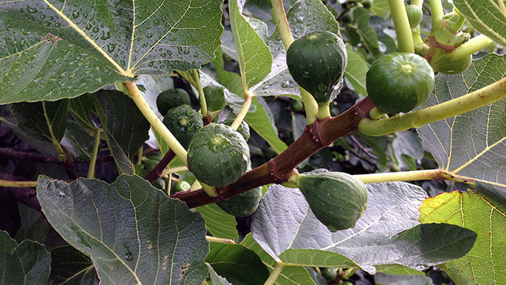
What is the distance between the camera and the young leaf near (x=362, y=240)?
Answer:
0.458 metres
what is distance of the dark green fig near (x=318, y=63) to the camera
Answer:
0.360 metres
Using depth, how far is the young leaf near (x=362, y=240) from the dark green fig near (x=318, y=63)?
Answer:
0.160 metres
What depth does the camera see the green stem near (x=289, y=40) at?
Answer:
0.398 metres
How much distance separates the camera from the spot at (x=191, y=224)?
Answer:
0.400 metres
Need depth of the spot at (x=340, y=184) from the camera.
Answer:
0.366 metres
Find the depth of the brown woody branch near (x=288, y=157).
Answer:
0.377 metres
